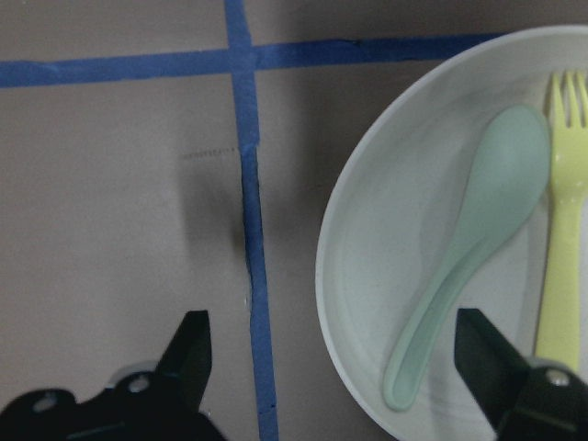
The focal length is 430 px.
[INFO] the plate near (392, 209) left-right offset from the gripper axis: 0.031 m right
[INFO] the grey-green spoon left-right offset from the gripper axis: 0.079 m right
[INFO] the fork left-right offset from the gripper axis: 0.112 m right
[INFO] the plate depth value: 0.206 m
